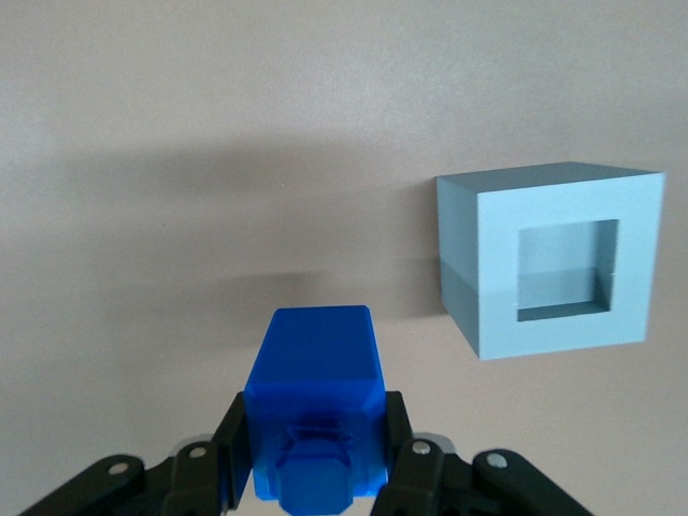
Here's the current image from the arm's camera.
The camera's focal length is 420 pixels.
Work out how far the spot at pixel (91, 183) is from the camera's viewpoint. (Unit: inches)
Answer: about 10.3 inches
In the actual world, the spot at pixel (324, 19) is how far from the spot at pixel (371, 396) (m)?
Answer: about 0.214 meters
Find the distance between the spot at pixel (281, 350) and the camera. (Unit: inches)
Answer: about 6.2 inches
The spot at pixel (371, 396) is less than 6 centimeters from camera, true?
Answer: nope
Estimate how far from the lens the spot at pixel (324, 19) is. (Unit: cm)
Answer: about 24.1 centimeters
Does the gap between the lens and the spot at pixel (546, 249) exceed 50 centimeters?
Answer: nope
